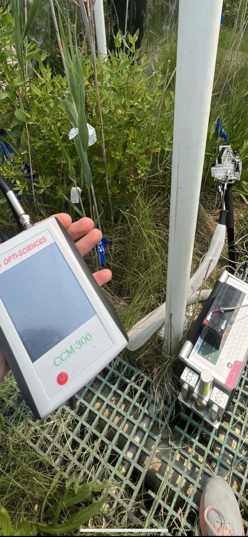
lens-to-green leaf at (x=82, y=121) distance (cm): 94.5
